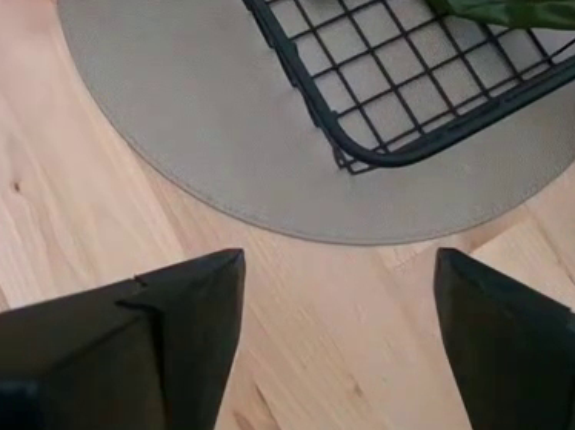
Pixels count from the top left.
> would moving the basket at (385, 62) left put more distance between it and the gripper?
No
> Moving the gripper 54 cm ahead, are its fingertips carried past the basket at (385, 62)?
Yes
